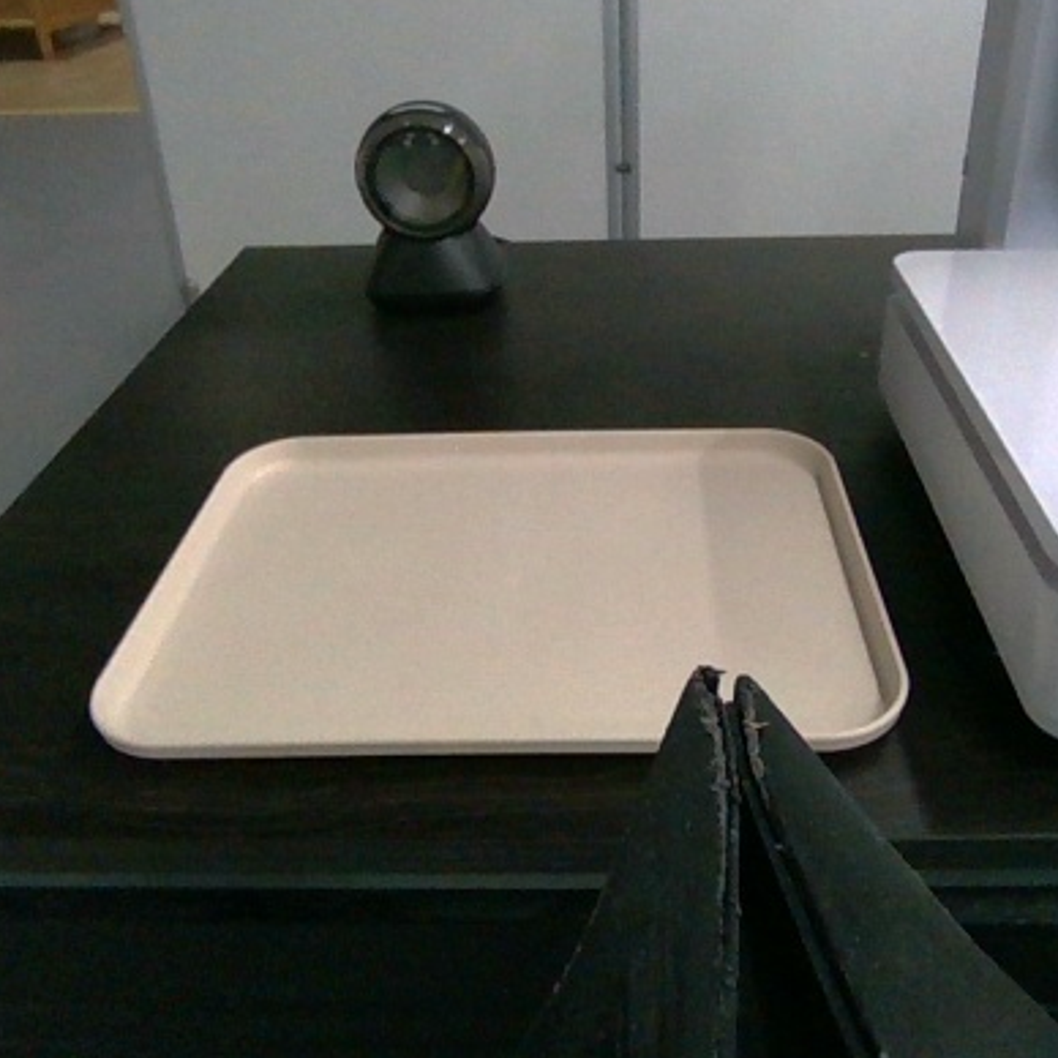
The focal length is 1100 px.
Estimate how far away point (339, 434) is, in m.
0.60
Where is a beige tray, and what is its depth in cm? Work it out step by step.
Location: (440, 593)
Edge pixels: (149, 598), (875, 588)
Span in the image = √((875 - 149)² + (598 - 588)²) = 726 px
Real span ≈ 30.2 cm
Depth = focal length × real span / span in the image = 1100 × 30.2 / 726 = 45.8 cm
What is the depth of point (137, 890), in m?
0.37
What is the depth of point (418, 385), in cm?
65.2
